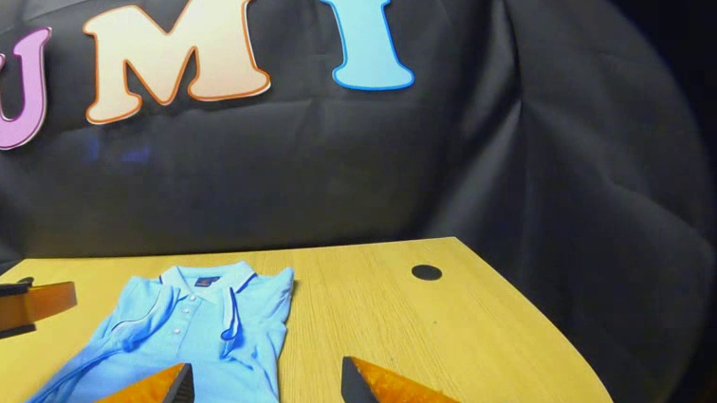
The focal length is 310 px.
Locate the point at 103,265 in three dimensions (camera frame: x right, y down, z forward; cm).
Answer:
(-50.5, 13.7, 43.8)

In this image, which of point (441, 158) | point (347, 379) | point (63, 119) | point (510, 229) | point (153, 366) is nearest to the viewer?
point (347, 379)

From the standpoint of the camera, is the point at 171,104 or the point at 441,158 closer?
the point at 171,104

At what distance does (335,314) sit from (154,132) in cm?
47.1

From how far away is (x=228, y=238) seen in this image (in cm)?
55.3

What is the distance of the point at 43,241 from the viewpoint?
397 millimetres

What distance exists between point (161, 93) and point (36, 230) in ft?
1.539

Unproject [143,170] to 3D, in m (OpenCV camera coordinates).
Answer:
(-0.390, -0.080, 0.458)

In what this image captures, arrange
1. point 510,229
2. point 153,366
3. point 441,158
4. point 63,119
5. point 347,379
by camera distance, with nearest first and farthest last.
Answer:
point 347,379 < point 153,366 < point 63,119 < point 441,158 < point 510,229

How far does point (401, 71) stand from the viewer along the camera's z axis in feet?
1.886

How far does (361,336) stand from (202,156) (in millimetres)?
432

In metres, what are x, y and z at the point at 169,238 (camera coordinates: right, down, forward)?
(-0.374, 0.079, 0.514)

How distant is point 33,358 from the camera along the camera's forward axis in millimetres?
160

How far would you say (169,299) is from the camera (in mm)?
352

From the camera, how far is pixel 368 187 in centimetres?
61.6

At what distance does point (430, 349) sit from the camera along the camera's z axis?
0.317 m

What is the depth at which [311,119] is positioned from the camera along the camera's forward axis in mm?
542

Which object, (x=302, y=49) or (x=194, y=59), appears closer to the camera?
(x=194, y=59)

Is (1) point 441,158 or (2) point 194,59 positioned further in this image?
(1) point 441,158

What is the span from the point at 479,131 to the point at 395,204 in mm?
309

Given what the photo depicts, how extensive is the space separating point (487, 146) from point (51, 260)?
1115mm

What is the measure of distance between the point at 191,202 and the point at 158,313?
264 mm

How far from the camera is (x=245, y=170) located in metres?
0.525
